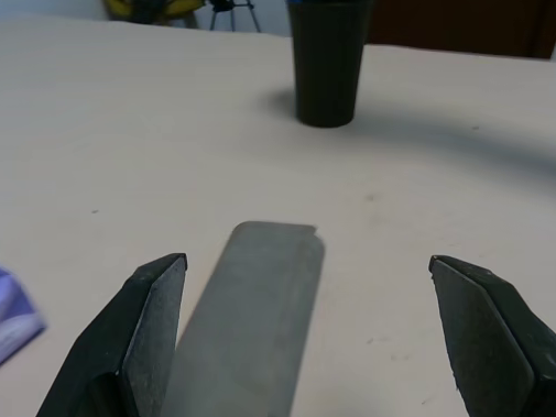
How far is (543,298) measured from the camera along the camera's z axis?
24.3 centimetres

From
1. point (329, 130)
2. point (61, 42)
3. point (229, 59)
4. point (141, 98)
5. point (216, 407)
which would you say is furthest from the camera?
point (61, 42)

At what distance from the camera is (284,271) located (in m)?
0.227

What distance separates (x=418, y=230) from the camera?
296 mm

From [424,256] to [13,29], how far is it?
960mm

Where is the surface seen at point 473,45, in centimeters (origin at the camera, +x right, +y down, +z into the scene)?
(83.1, -69.2, 187.8)

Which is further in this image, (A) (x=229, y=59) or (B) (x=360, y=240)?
(A) (x=229, y=59)

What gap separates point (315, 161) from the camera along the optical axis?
1.251ft

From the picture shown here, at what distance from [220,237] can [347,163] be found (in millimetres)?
138

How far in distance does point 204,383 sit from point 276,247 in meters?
0.089

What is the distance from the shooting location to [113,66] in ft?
2.083

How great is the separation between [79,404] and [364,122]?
0.410 metres

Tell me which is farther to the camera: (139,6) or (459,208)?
(139,6)

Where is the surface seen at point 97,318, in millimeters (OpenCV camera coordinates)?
(-37, 22, 86)

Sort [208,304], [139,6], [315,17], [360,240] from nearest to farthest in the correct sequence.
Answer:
[208,304] < [360,240] < [315,17] < [139,6]

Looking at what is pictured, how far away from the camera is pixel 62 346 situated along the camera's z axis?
8.89 inches

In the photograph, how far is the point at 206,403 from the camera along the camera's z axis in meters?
0.169

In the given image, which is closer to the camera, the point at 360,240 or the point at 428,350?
the point at 428,350

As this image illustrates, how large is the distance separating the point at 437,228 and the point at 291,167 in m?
0.132

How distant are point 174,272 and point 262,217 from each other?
8.07 inches

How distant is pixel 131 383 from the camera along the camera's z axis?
7.7cm

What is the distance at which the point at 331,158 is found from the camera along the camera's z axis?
1.260 ft

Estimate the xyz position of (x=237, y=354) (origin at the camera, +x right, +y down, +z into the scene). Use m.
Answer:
(-0.018, 0.064, 0.187)
